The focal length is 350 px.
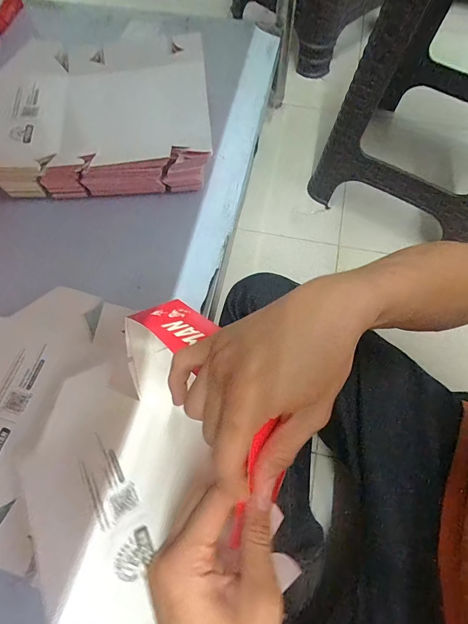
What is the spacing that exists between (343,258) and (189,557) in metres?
0.621

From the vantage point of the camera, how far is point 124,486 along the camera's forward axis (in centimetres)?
32.5

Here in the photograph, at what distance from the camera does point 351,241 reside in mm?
685

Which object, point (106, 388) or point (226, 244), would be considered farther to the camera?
point (226, 244)

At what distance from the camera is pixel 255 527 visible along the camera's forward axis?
216mm

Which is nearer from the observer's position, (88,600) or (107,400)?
(88,600)

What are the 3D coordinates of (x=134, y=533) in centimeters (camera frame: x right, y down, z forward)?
(-8.3, 18.6, 29.5)

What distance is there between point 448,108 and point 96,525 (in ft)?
3.220

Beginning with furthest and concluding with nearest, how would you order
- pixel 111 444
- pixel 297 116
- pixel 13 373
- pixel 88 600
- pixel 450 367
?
pixel 297 116 → pixel 450 367 → pixel 13 373 → pixel 111 444 → pixel 88 600

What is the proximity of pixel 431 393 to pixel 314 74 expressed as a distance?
884 millimetres

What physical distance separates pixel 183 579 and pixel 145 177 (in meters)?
0.459

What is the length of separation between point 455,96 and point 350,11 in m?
0.292

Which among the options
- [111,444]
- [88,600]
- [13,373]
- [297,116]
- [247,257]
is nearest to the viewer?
[88,600]

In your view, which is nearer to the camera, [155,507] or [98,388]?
[155,507]

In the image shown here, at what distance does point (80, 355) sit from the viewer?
16.38 inches

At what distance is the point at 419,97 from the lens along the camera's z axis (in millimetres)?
763

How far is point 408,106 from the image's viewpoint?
0.785 meters

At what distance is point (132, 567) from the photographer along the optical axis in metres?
0.277

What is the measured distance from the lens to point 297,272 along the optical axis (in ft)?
2.467

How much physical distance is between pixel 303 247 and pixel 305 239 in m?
0.016

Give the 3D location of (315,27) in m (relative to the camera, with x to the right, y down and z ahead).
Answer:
(0.195, -0.678, 0.812)

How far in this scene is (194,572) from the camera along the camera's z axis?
19.0 centimetres

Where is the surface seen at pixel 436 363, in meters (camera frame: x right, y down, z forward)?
(0.285, 0.073, 0.486)
